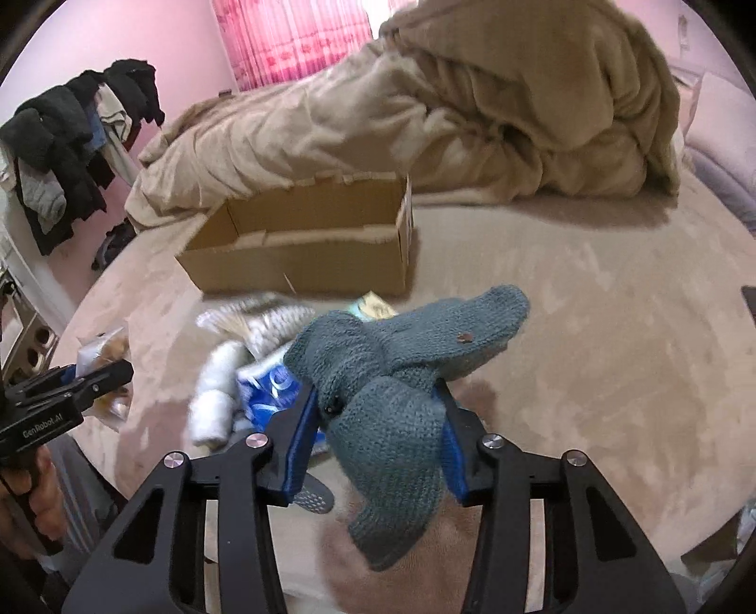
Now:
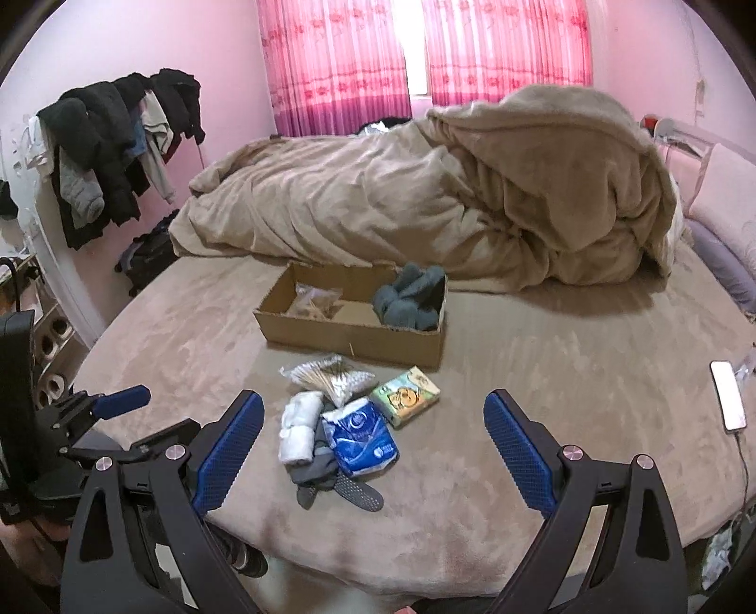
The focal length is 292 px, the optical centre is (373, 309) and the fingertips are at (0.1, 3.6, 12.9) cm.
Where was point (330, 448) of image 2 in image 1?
[249, 421]
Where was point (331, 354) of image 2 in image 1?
[264, 292]
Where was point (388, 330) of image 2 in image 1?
[328, 243]
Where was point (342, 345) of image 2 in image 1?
[277, 279]
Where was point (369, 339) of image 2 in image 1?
[308, 263]
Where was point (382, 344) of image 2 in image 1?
[324, 266]
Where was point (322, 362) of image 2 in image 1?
[247, 302]
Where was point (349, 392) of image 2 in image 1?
[273, 337]
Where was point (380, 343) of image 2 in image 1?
[322, 265]
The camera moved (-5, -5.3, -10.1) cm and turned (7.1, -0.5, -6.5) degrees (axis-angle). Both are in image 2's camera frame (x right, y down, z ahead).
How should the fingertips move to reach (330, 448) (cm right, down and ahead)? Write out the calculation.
Match in image 1: (249, 421)
Lens distortion: too large to triangulate
Depth ≈ 27.0 cm
Right of the camera ≈ -4.5 cm
Down from the camera ≈ 14.1 cm
Offset = (right, down, depth) − fingertips = (-4.5, 14.1, 27.0) − (0.1, 3.6, 12.9) = (-4.6, 10.5, 14.1) cm
Would the fingertips close on that exact spot? no
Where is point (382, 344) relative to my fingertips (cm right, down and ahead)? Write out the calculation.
Match in image 1: (324, 266)
Lens distortion: small
Corrected for the turn = (324, 266) rotated by (-7.1, 0.5, 6.5) degrees = (330, 297)
Shift in x = 330 − 382 = -52 px
Pixels from centre = 330 − 373 = -43 px
Depth = (focal length × move right − pixels from centre × move ahead) / shift = (292 × (-5) − (-43) × (-10.1)) / (-52) = (-1460 − 434.3) / (-52) = -1894.3 / (-52) = 36.4 cm
Right of the camera = (x − centre x) × depth / focal length = (382 − 373) × 36.4 / 292 = 1.1 cm
Down from the camera = (y − centre y) × depth / focal length = (344 − 309) × 36.4 / 292 = 4.4 cm
Offset = (right, down, depth) − fingertips = (1.1, 4.4, 36.4) − (0.1, 3.6, 12.9) = (1.0, 0.8, 23.5) cm
Would the fingertips close on that exact spot? no
